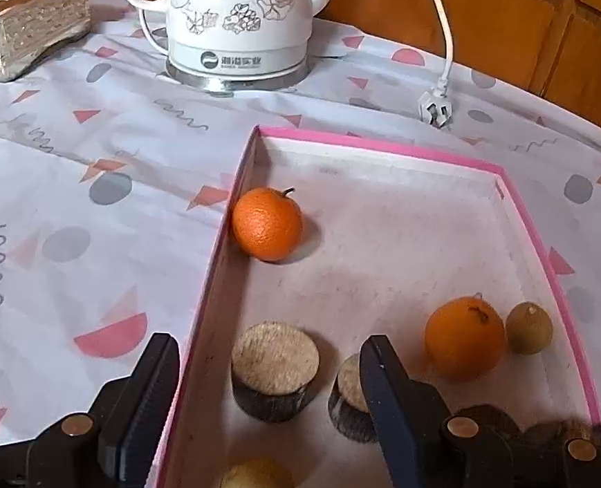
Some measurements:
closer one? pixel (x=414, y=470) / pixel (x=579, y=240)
pixel (x=414, y=470)

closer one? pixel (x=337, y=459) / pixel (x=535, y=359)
pixel (x=337, y=459)

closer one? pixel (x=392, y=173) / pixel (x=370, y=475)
pixel (x=370, y=475)

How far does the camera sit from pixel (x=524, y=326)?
197 mm

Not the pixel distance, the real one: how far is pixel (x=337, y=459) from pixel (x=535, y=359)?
126 mm

